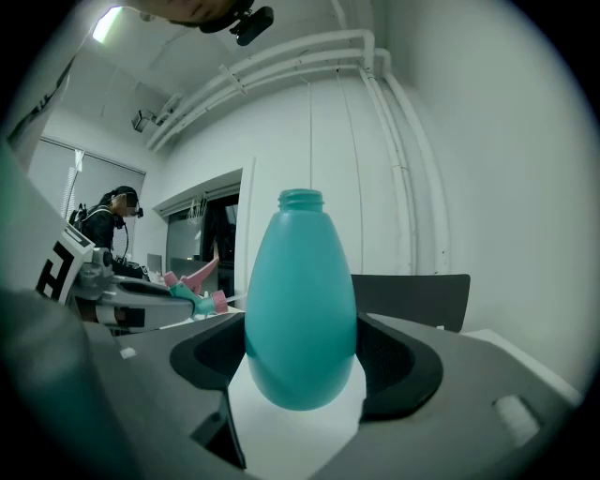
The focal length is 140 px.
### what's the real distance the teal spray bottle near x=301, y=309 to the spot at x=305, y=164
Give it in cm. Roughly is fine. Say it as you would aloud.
one hundred five centimetres

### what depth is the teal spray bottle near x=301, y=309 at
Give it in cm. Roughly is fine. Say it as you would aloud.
six centimetres

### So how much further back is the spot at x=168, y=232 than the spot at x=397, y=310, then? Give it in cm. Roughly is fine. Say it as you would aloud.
one hundred seventy centimetres

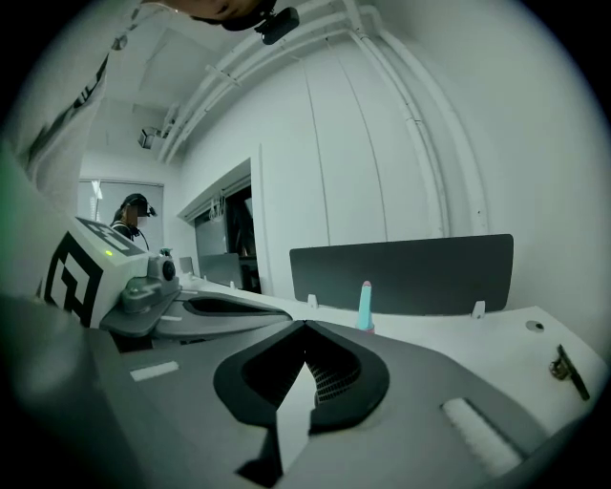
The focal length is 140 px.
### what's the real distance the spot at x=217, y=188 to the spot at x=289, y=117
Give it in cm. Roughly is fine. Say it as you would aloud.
one hundred twenty-one centimetres

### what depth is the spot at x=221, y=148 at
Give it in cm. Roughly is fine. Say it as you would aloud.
one hundred forty-one centimetres

